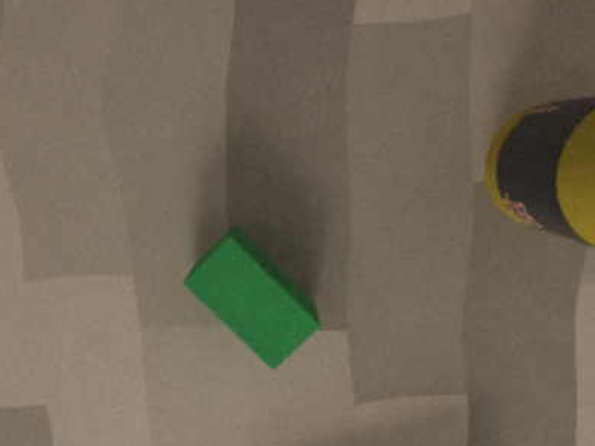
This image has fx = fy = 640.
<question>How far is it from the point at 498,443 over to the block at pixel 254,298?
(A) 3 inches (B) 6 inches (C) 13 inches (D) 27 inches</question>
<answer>B</answer>
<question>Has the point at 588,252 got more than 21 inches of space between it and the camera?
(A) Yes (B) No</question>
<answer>B</answer>
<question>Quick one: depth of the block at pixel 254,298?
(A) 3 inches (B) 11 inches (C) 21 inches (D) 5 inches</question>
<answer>B</answer>
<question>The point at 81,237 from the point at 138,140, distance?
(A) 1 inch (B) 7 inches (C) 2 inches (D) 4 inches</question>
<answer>C</answer>
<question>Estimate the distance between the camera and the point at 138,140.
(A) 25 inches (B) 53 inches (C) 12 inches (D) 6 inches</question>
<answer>C</answer>
